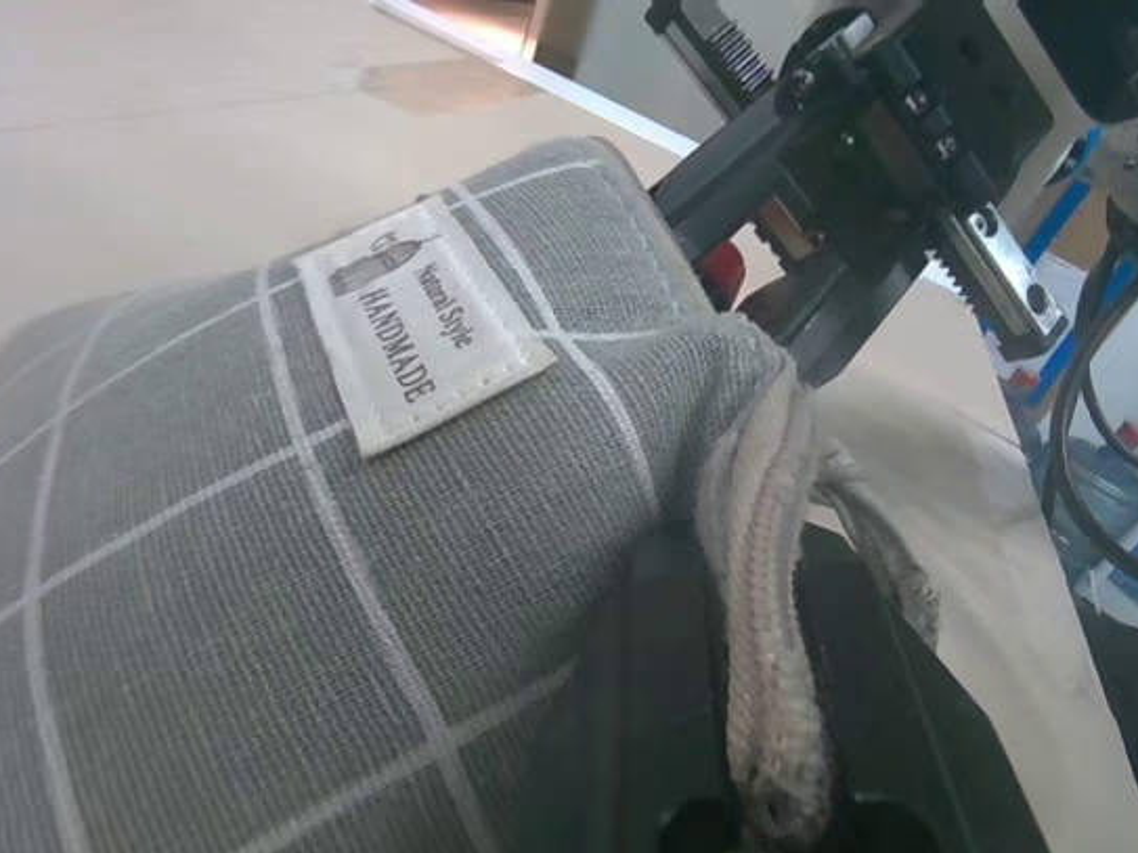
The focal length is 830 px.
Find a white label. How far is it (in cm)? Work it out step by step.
Location: (420, 317)
Opposite edges: (330, 360), (495, 278)
Size in the image = √((495 - 330)² + (360 - 278)²) = 184 px
Physical size ≈ 2.5 cm
Depth = focal length · physical size / size in the image = 830 · 2.5 / 184 = 11.3 cm
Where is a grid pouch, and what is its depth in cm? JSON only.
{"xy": [258, 606], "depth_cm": 8.8}
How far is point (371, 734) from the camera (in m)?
0.082
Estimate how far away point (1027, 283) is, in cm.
15.9
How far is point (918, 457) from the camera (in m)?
0.331
